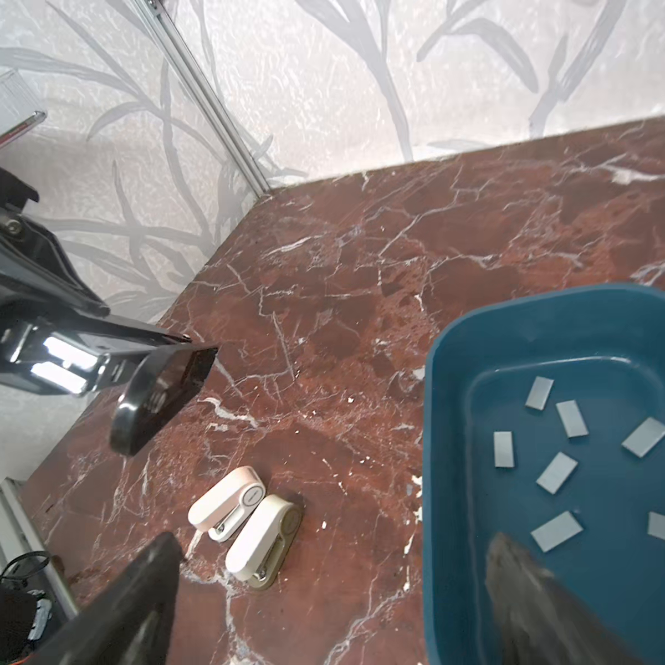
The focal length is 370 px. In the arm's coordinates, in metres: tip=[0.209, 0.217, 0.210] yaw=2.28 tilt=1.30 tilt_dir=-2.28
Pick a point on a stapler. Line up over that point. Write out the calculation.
Stapler: at (229, 501)
Spot straight below the gripper: (486, 657)
Offset right in the picture ≈ -0.190 m
Offset up in the picture ≈ 0.114 m
Picture right, in the arm's axes = (cos(yaw), sin(yaw)) = (cos(2.28), sin(2.28)) = (-0.651, 0.759)
Picture up, in the arm's axes = (-sin(yaw), cos(yaw)) = (-0.759, -0.651)
Move = offset right × picture right + offset up × picture up = -0.190 × (-0.651, 0.759) + 0.114 × (-0.759, -0.651) = (0.037, -0.218) m
Target = tip + move = (0.209, 0.217) + (0.037, -0.218) = (0.246, -0.001) m
Length of the move = √(0.037² + (-0.218)²) = 0.221 m
Lined up to begin with (within 0.02 m)? 0.221 ≥ 0.02, so no
